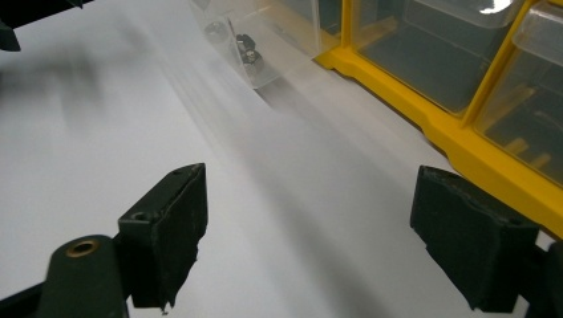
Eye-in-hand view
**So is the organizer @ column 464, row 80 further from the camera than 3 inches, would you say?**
yes

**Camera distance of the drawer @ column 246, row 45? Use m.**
0.213 metres

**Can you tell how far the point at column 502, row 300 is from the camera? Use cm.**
6.9 centimetres

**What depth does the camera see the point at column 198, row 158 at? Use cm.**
23.8 centimetres

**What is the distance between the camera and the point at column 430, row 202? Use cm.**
9.0 centimetres

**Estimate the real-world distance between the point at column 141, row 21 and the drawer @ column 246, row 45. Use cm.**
27.9 centimetres

